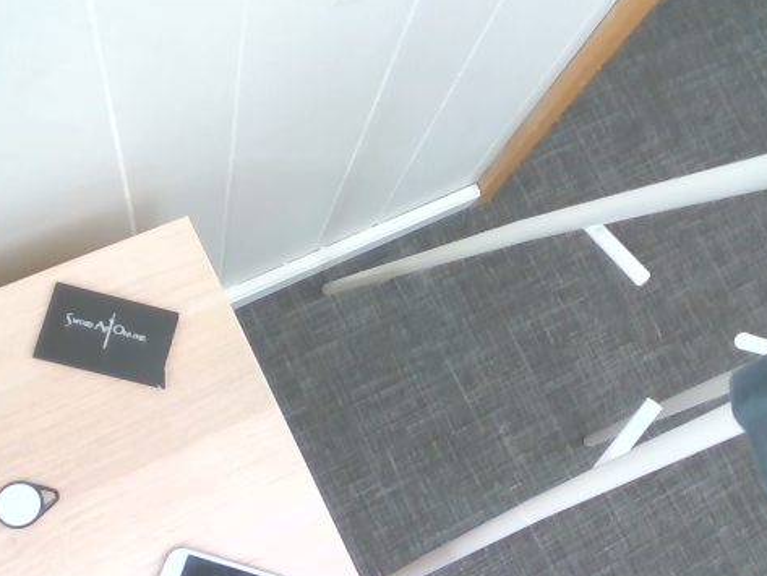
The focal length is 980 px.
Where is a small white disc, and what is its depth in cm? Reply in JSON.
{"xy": [18, 502], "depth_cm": 73.0}
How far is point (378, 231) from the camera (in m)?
1.481
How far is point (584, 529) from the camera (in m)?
1.521
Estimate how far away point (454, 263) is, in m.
1.548
